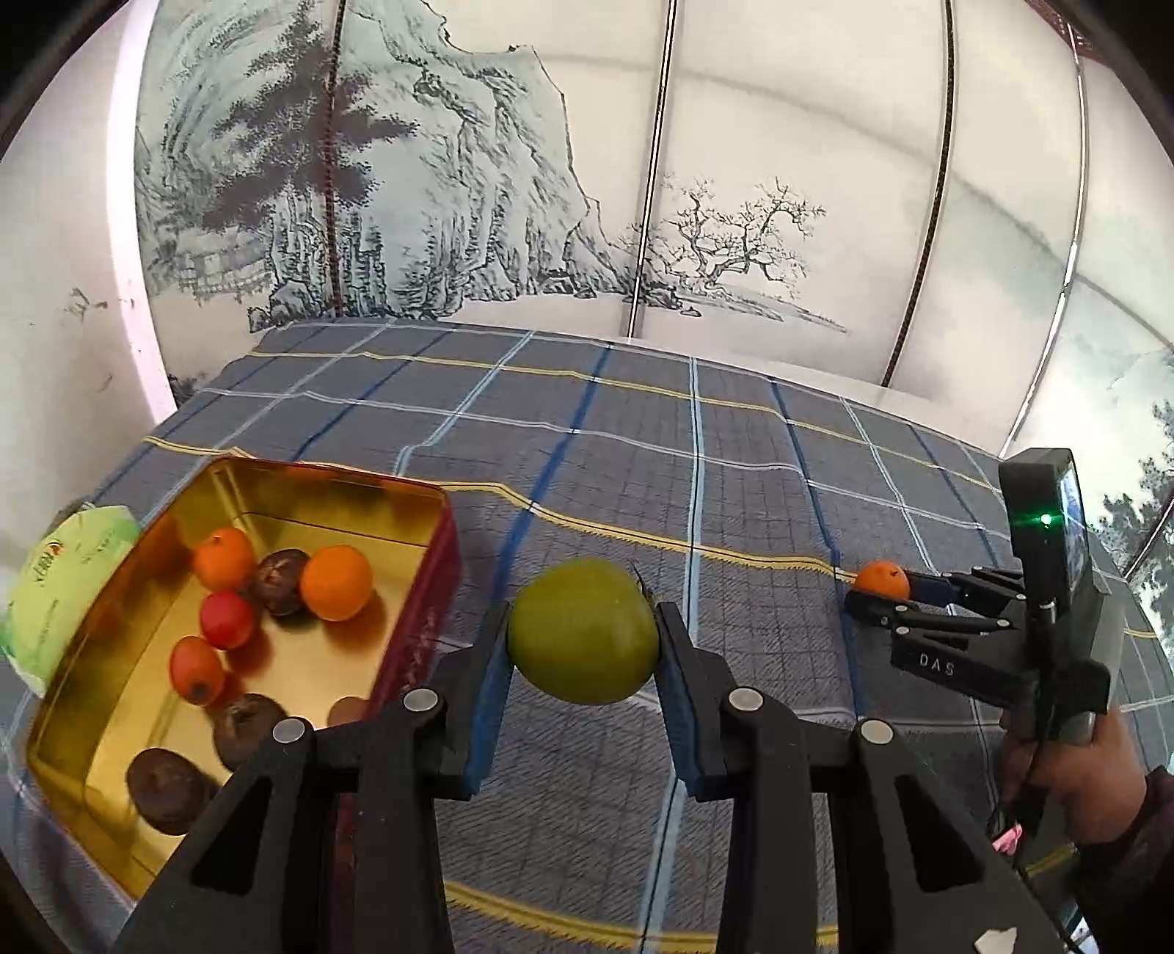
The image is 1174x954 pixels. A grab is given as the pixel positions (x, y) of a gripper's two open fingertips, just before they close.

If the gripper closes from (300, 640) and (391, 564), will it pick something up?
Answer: Yes

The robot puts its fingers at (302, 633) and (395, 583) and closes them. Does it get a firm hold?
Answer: Yes

